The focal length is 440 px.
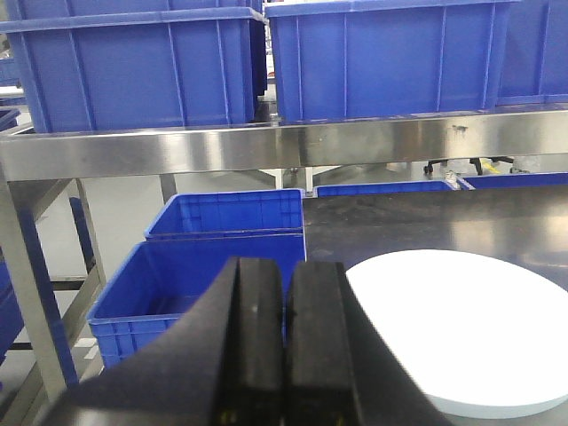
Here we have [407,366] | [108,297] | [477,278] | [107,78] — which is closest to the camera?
[407,366]

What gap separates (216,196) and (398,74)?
995 millimetres

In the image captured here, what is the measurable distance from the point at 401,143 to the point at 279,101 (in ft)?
0.645

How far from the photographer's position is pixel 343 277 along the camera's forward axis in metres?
0.106

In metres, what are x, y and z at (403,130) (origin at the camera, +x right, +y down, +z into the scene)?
(0.177, -0.087, 0.591)

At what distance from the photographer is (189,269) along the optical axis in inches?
46.31

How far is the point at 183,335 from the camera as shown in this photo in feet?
0.261

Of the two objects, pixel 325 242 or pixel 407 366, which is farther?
pixel 325 242

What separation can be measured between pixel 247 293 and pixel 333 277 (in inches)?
0.81

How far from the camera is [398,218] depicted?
1.764ft

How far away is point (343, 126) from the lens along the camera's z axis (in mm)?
593

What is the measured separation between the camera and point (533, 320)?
0.335 metres

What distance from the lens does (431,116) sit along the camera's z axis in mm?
594

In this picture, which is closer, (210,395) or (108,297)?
(210,395)

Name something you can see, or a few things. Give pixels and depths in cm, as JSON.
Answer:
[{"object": "shelf post", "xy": [27, 294], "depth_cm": 73.1}]

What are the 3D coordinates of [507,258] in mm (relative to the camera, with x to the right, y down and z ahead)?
(232, 63, 435)

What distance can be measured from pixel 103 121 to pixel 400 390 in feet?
2.164

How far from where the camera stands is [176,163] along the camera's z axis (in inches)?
24.43
